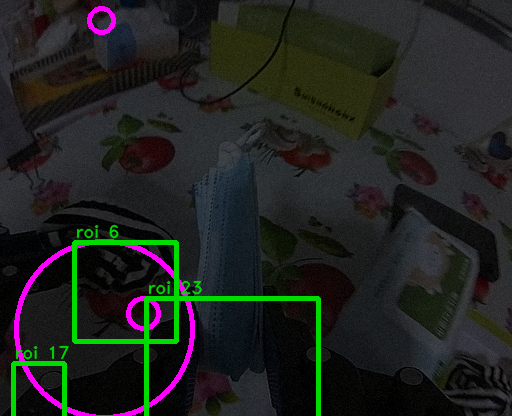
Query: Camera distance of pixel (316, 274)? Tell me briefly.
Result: Pixel (316, 274) sits about 26 cm away.
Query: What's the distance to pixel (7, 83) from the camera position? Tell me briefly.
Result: About 47 cm.
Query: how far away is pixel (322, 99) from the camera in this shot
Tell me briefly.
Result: Around 39 cm.
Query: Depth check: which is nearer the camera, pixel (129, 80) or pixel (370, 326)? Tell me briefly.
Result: Closer: pixel (370, 326)
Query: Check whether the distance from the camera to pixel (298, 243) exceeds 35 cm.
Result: no
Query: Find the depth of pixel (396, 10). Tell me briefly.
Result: About 40 cm from the camera.
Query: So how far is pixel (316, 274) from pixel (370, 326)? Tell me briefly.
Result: Around 9 cm, point to point.
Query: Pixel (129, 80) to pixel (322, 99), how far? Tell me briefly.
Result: They're about 30 cm apart.
